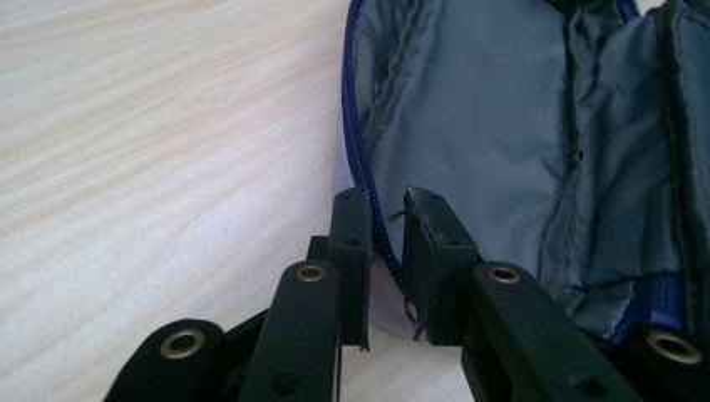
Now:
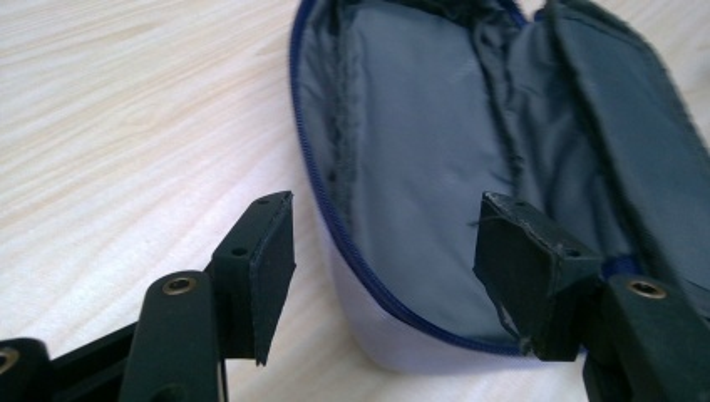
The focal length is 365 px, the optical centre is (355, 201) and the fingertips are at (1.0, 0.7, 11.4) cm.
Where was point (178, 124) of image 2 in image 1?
[257, 104]
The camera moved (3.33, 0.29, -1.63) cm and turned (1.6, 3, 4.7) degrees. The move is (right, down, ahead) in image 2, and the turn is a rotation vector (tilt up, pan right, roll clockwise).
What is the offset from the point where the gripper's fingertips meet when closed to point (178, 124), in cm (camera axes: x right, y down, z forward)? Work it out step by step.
Same point in image 1: (257, 104)
Lens distortion: small
Without the rotation = (257, 104) rotated by (-1.6, -3, -4.7) degrees = (230, 123)
Shift in x = 230 - 178 = 52 px
Pixels from centre = 230 - 355 = -125 px
Depth = (focal length · move right - pixels from centre · move ahead) / shift = (365 · 3.33 - (-125) · (-1.63)) / 52 = (1215.45 - 203.75) / 52 = 1011.7 / 52 = 19.5 cm
Right of the camera = (x - centre x) · depth / focal length = (178 - 355) · 19.5 / 365 = -9.5 cm
Down from the camera = (y - centre y) · depth / focal length = (124 - 201) · 19.5 / 365 = -4.1 cm
From the fingertips = (right, down, depth) - fingertips = (-9.5, -4.1, 19.5) - (1.0, 0.7, 11.4) = (-10.5, -4.8, 8.1) cm
Between the fingers? no
